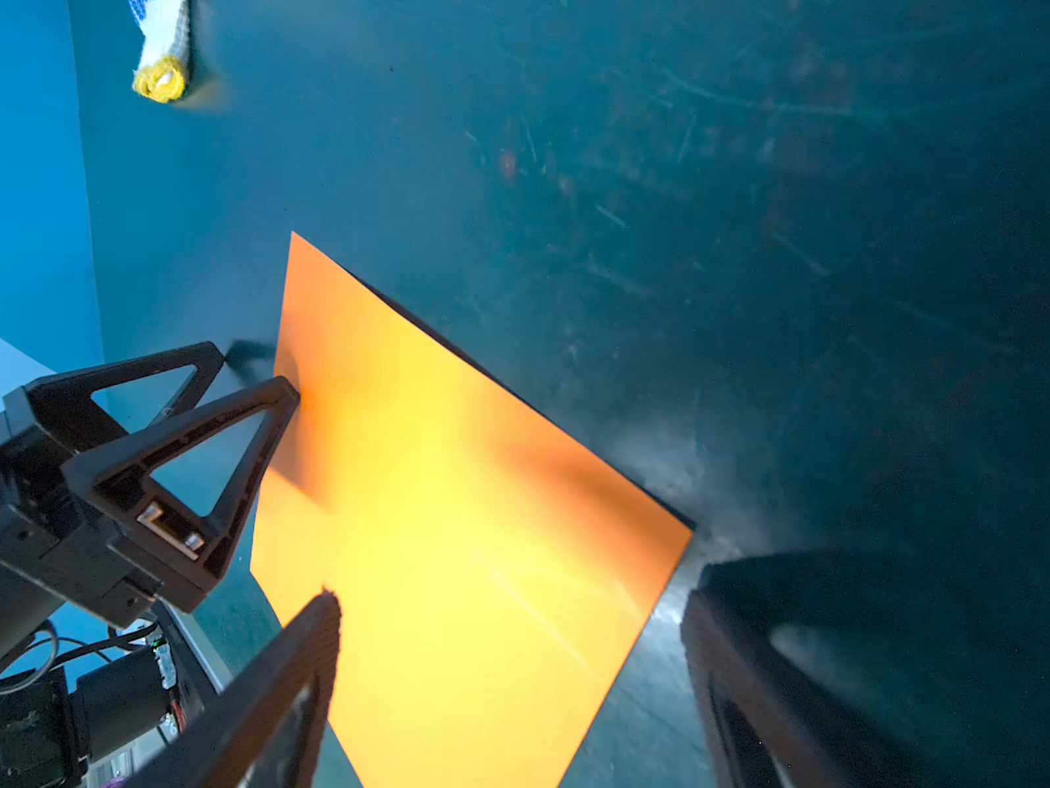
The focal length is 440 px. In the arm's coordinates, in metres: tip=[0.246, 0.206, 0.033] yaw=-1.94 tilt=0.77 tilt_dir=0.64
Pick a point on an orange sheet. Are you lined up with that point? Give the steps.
Orange sheet: pixel (493, 556)
Spot straight below the gripper: (569, 564)
Gap right in the image ≈ -0.026 m
Gap up in the image ≈ -0.007 m
Image right, in the arm's axes = (cos(yaw), sin(yaw)) = (cos(-1.94), sin(-1.94)) = (-0.361, -0.933)
Image up, in the arm's axes = (-sin(yaw), cos(yaw)) = (0.933, -0.361)
Move = gap right * image right + gap up * image up = -0.026 * (-0.361, -0.933) + (-0.007) * (0.933, -0.361) = (0.003, 0.027) m
Target = tip + move = (0.246, 0.206) + (0.003, 0.027) = (0.249, 0.233) m
Length of the move = sqrt(0.003^2 + 0.027^2) = 0.027 m
Lined up (within 0.02 m)? 0.027 >= 0.02, so no
